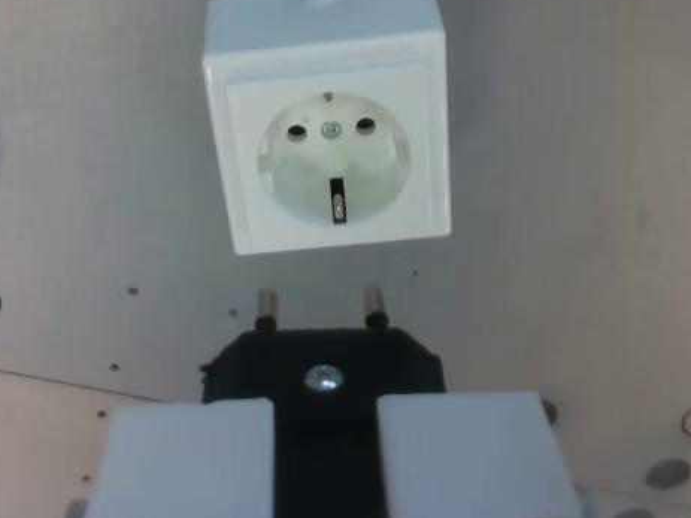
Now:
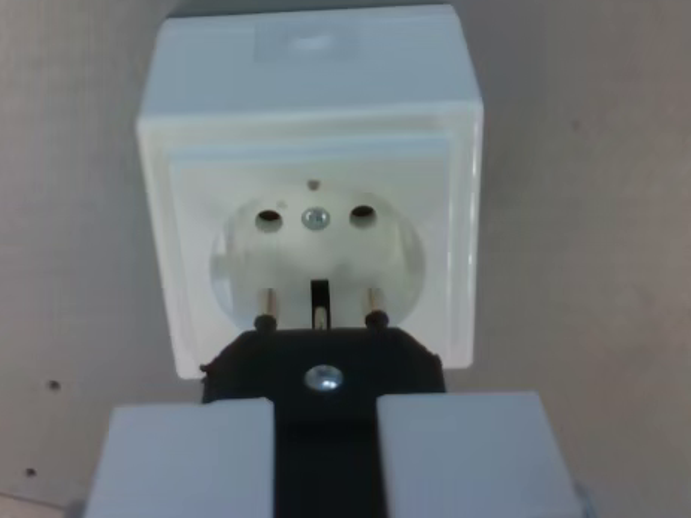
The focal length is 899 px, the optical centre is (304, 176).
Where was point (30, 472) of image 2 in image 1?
[114, 367]
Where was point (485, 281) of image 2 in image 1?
[466, 188]
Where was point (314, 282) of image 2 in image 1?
[332, 180]
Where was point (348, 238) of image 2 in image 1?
[355, 144]
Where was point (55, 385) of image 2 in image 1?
[134, 291]
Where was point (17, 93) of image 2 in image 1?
[103, 55]
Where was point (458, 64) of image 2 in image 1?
[428, 9]
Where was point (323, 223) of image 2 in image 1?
[336, 133]
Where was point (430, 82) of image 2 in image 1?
[408, 21]
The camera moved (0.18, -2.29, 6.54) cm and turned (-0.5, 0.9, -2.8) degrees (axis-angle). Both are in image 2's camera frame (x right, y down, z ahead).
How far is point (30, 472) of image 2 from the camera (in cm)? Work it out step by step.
Match in image 1: (114, 367)
Lens distortion: small
With the camera's turn undone = (114, 367) rotated by (0.5, -0.9, 2.8) degrees = (91, 350)
Shift in y = 350 − 472 = -122 px
Pixels from centre = 350 − 176 = 174 px
Depth = (focal length × move down − pixels from centre × move ahead) ÷ shift = (899 × (-2.29) − 174 × 6.54) ÷ (-122) = (-2058.71 − 1137.96) ÷ (-122) = -3196.67 ÷ (-122) = 26.2 cm
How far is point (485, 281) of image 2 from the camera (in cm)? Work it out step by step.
Match in image 1: (466, 188)
Lens distortion: small
With the camera's turn undone = (466, 188) rotated by (0.5, -0.9, 2.8) degrees = (451, 188)
Shift in y = 188 − 281 = -93 px
Pixels from centre = 188 − 176 = 12 px
Depth = (focal length × move down − pixels from centre × move ahead) ÷ shift = (899 × (-2.29) − 12 × 6.54) ÷ (-93) = (-2058.71 − 78.48) ÷ (-93) = -2137.19 ÷ (-93) = 23.0 cm
